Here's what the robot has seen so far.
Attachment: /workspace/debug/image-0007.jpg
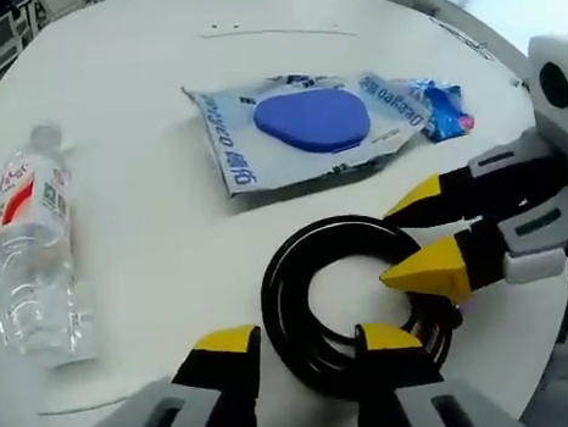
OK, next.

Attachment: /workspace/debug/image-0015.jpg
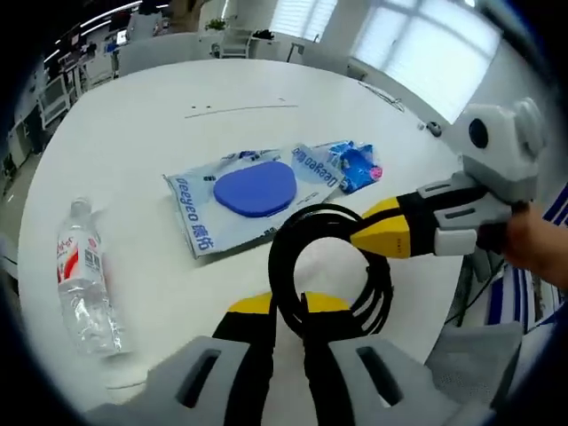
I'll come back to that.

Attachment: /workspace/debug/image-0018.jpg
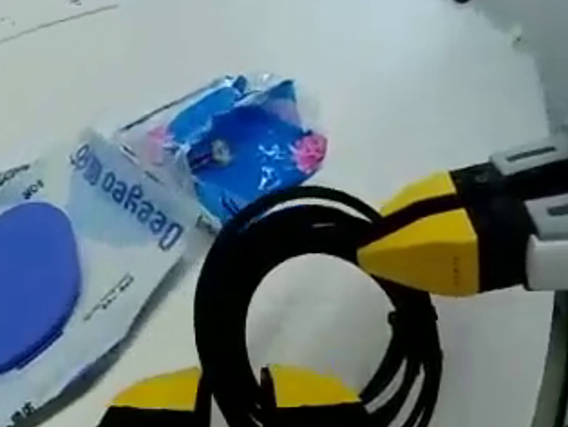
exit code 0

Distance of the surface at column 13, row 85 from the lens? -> 227 mm.
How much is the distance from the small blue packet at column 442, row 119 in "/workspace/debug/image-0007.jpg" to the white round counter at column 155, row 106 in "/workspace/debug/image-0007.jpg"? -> 324 mm.
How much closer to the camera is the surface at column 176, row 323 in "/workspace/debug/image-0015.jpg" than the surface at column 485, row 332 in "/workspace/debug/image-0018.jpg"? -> 148 mm.
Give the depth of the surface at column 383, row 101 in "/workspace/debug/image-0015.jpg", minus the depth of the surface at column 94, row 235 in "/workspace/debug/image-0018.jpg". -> 773 mm.
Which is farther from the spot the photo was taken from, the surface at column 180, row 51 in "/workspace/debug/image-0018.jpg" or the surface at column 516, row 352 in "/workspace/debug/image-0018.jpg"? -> The surface at column 180, row 51 in "/workspace/debug/image-0018.jpg".
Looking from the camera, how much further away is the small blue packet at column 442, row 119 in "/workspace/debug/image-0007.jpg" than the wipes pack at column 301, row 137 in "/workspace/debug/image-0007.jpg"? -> 76 mm.
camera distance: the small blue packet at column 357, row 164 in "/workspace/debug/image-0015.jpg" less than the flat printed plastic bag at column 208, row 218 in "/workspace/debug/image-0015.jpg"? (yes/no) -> No.
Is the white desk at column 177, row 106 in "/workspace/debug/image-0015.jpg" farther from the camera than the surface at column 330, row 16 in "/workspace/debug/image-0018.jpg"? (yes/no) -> No.
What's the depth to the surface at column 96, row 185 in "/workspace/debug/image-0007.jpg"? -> 153 mm.
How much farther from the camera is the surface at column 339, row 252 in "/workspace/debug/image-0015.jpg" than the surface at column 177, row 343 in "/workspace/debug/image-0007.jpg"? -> 102 mm.
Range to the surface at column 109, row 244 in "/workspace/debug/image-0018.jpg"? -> 186 mm.
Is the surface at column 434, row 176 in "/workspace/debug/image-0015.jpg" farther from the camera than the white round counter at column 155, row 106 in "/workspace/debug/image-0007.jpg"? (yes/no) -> Yes.
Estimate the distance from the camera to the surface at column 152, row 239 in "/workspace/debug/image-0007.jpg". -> 143 mm.
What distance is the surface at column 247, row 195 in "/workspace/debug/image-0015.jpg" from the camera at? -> 213 mm.
